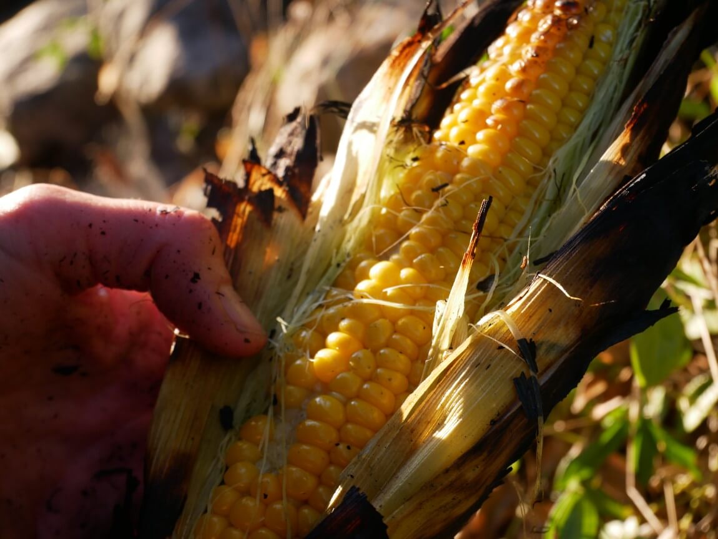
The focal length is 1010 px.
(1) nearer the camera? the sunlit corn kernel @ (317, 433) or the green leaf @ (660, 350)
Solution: the sunlit corn kernel
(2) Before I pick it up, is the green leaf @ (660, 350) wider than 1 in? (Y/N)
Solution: N
